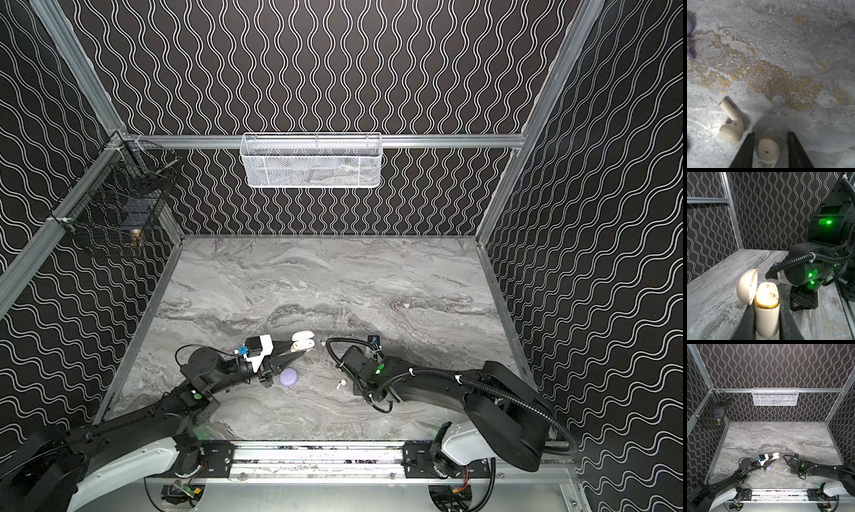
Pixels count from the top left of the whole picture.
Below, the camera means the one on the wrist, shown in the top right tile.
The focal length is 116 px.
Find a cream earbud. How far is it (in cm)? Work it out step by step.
Location: (769, 149)
Edges: (757, 158), (778, 159)
Span in the image = √((778 − 757)² + (159 − 158)²) = 21 px
Actual span ≈ 1.6 cm
Distance from the camera = focal length × actual span ÷ span in the image = 116 × 1.6 ÷ 21 = 8.8 cm
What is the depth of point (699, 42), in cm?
9.4
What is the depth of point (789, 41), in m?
0.093
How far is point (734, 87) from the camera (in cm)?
9.6
